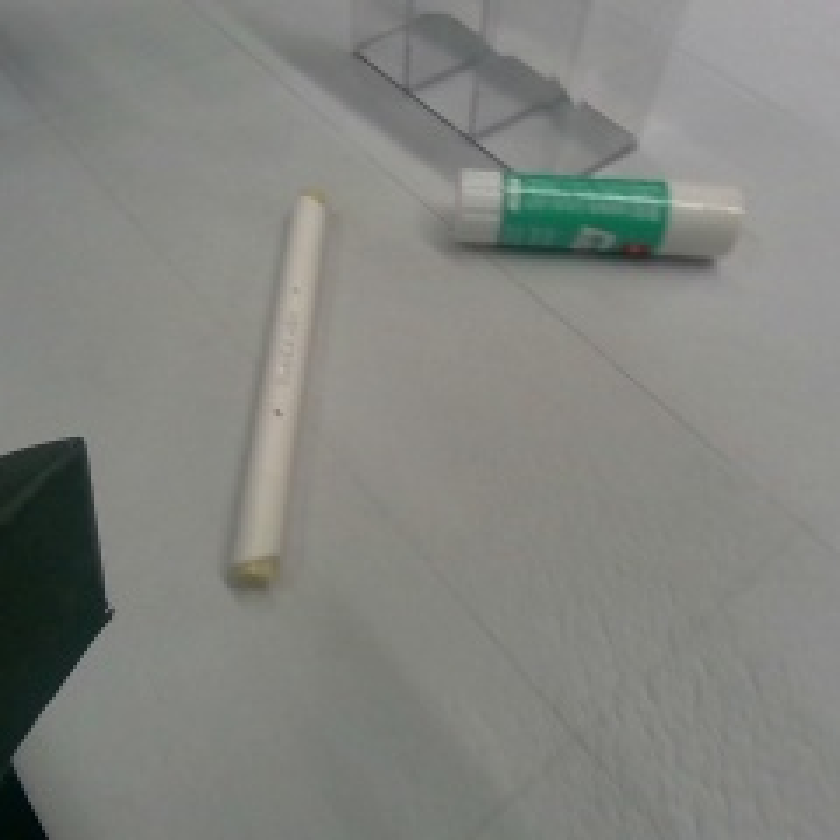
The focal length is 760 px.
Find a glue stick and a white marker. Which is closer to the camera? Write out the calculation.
Glue stick: pixel (631, 218), depth ≈ 25.6 cm
White marker: pixel (278, 400), depth ≈ 22.1 cm
Compare the depths: 22.1 < 25.6
Closer to the camera: white marker
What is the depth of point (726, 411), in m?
0.237
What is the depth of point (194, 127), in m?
0.309
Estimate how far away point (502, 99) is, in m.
0.287
